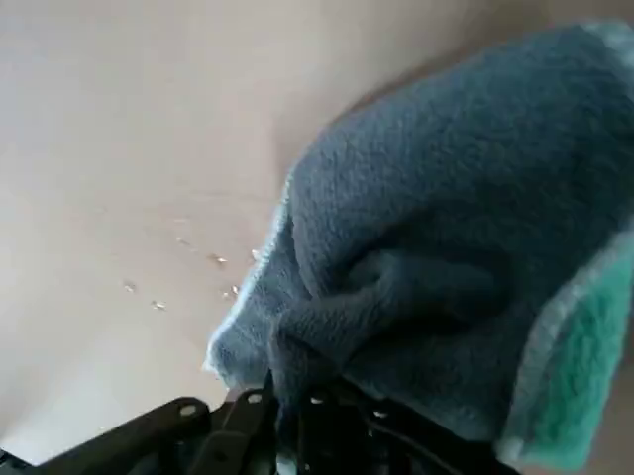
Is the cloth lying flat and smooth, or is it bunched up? It is bunched up and creased, especially near the gripper.
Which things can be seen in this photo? A grey and green cloth, a black gripper, and a few small shiny droplets or bits on a pale surface.
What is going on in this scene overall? A black gripper at the bottom of the view is holding a soft, two-coloured cloth against a plain, pale surface. A few small, shiny droplets or bits lie on the surface to the left of the cloth.
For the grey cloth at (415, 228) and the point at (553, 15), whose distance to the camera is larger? The grey cloth at (415, 228)
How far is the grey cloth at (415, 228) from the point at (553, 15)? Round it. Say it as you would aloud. Two inches
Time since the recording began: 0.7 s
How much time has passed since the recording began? 0.7 s
